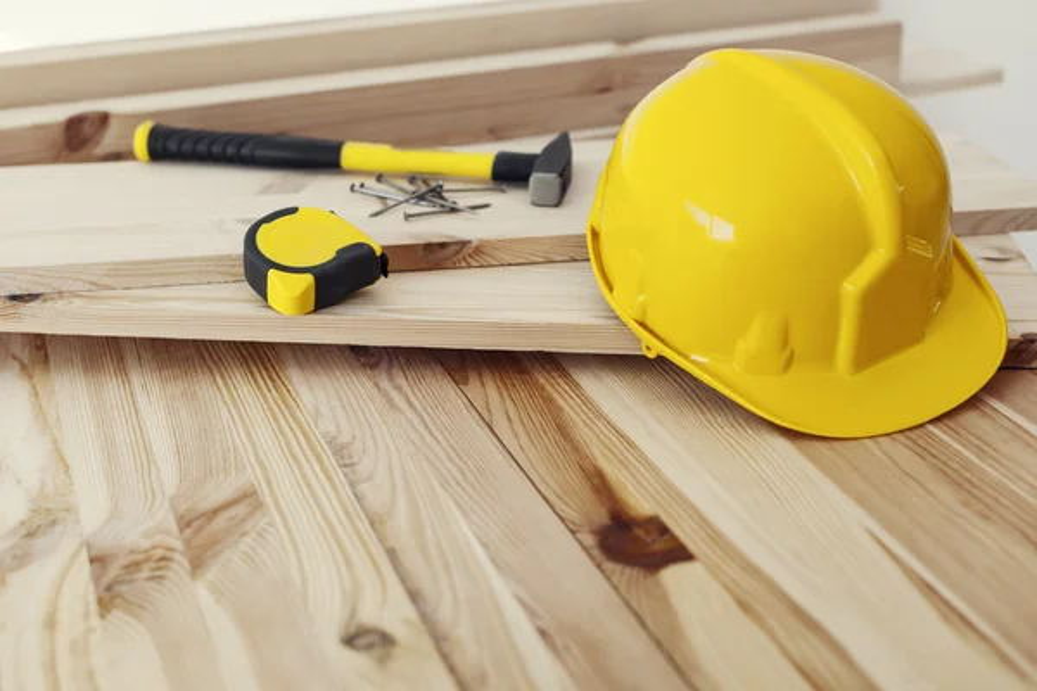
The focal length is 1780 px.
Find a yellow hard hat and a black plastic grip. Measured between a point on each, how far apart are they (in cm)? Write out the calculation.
Yellow hard hat: pixel (795, 246), depth ≈ 97.5 cm
Black plastic grip: pixel (241, 149), depth ≈ 123.8 cm
Offset across the image ≈ 35.5 cm
Depth offset = 123.8 - 97.5 = 26.3 cm
Distance = √(offset across the image² + depth offset²) = √(35.5² + 26.3²) = 44.2 cm
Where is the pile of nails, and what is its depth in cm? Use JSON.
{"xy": [420, 196], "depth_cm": 117.5}
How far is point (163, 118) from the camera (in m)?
1.304
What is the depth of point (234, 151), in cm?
123.9
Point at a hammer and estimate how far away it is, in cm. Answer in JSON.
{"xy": [362, 156], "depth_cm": 121.8}
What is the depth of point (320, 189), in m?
1.205
